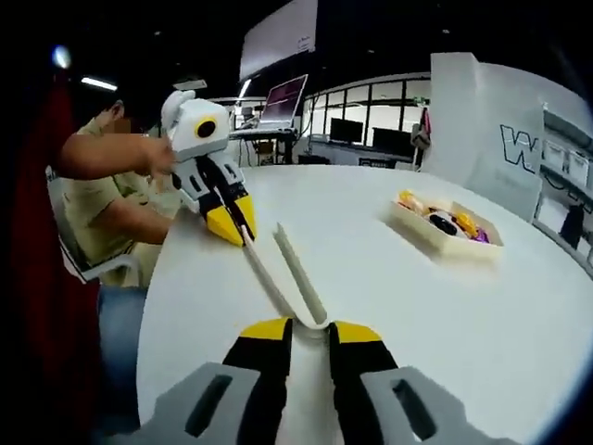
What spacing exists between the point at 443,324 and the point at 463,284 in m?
0.074

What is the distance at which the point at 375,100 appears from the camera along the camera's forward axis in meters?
3.365

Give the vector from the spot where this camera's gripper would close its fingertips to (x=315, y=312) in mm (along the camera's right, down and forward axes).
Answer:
(-6, 4, 9)

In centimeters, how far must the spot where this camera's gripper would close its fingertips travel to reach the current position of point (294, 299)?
2.8

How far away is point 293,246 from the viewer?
0.199m

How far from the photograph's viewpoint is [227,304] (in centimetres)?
13.2

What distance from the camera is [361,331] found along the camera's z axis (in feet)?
0.305

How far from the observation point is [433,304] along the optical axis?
13.7 centimetres

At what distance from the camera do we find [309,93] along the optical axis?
4.626 metres

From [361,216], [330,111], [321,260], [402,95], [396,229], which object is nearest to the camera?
[321,260]

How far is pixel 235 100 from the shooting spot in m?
4.649

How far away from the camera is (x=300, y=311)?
135mm

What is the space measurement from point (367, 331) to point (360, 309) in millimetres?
46

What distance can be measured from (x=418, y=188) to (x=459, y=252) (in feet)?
1.368

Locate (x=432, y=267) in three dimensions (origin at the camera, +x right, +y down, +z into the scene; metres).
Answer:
(0.138, 0.039, 0.185)

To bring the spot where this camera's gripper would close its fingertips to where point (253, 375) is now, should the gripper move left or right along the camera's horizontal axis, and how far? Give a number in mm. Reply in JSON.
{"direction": "left", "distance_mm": 30}

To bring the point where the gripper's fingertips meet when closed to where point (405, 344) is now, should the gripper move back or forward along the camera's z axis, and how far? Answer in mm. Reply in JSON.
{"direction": "back", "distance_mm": 22}

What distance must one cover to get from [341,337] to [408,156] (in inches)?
115.84

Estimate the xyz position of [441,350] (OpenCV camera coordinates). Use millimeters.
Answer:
(94, 84, 96)

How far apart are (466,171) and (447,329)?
2.632m

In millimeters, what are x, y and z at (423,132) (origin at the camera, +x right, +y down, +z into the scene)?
(1502, -1312, 1974)

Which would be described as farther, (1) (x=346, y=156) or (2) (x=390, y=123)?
(2) (x=390, y=123)

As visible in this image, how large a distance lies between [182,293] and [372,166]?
7.891ft

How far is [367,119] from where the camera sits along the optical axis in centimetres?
371.1

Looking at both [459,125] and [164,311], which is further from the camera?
[459,125]

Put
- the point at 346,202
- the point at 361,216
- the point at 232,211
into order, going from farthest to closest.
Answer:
the point at 346,202
the point at 361,216
the point at 232,211

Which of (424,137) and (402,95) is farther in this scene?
(402,95)
